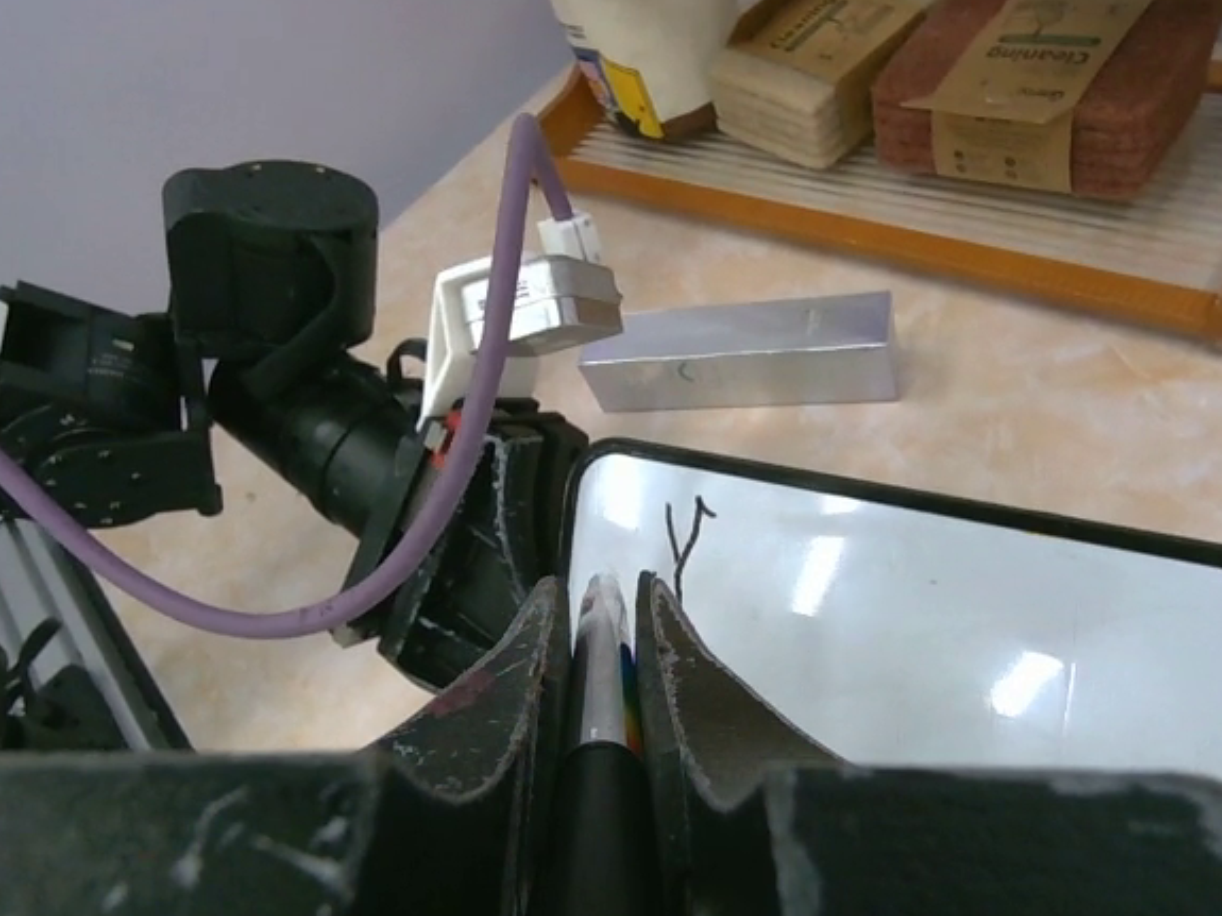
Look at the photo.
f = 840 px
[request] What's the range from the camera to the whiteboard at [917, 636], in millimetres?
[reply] 232 millimetres
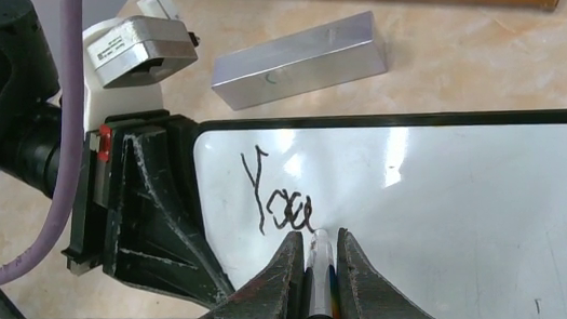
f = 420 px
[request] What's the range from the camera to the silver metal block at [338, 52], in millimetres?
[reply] 372 millimetres
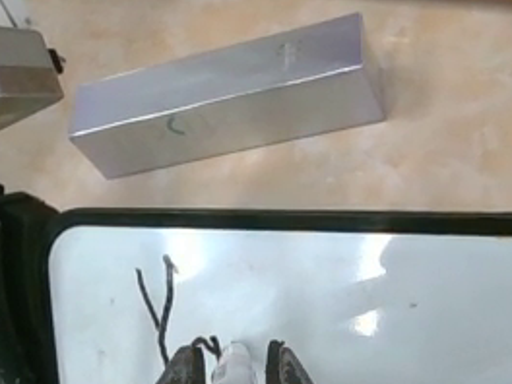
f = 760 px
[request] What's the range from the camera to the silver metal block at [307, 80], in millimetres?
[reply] 374 millimetres
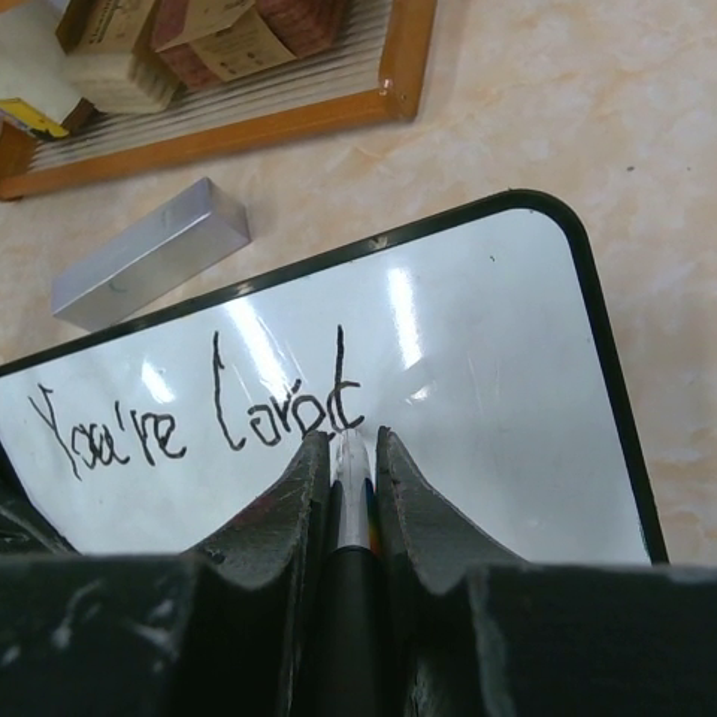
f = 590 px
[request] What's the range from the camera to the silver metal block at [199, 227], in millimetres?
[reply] 416 millimetres
